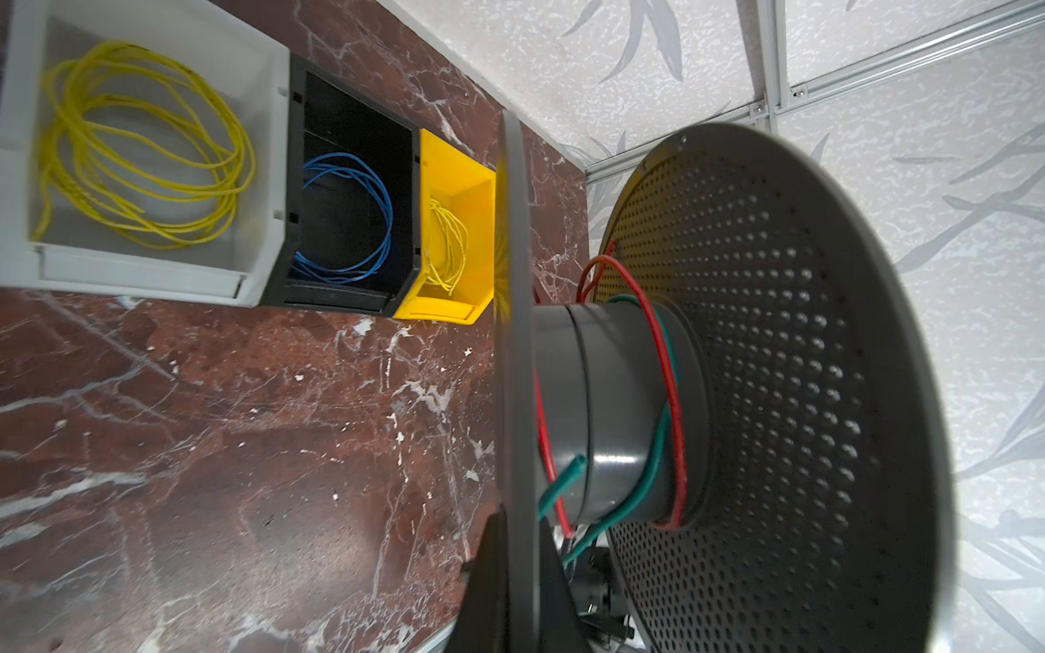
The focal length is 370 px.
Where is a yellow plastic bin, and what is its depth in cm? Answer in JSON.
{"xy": [455, 178], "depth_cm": 45.5}
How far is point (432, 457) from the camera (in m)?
0.451
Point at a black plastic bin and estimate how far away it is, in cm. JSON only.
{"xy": [335, 221], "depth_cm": 37.5}
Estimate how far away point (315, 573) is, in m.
0.336
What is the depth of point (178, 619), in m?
0.262
